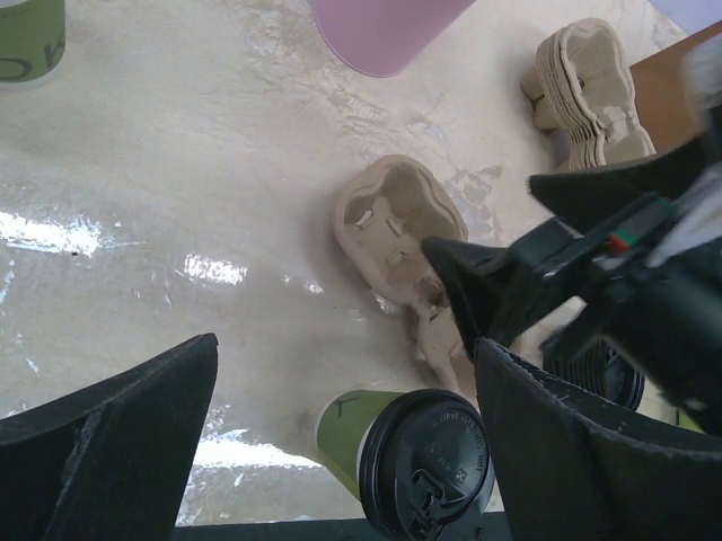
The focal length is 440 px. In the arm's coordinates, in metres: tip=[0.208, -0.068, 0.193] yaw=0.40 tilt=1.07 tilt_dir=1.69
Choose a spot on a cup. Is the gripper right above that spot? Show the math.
Cup: at (31, 23)
Where the gripper would land: (234, 344)
Offset right in the image ≈ -0.121 m
Offset up in the image ≈ 0.156 m
Image right, in the arm's axes = (cos(yaw), sin(yaw)) = (cos(0.40), sin(0.40)) = (0.921, 0.389)
Image up, in the arm's axes = (-sin(yaw), cos(yaw)) = (-0.389, 0.921)
Move = offset right * image right + offset up * image up = -0.121 * (0.921, 0.389) + 0.156 * (-0.389, 0.921) = (-0.172, 0.097) m
Goal = tip + move = (0.208, -0.068) + (-0.172, 0.097) = (0.036, 0.029) m
Distance to move = sqrt((-0.172)^2 + 0.097^2) = 0.197 m
Lined up (within 0.02 m)? 0.197 >= 0.02, so no
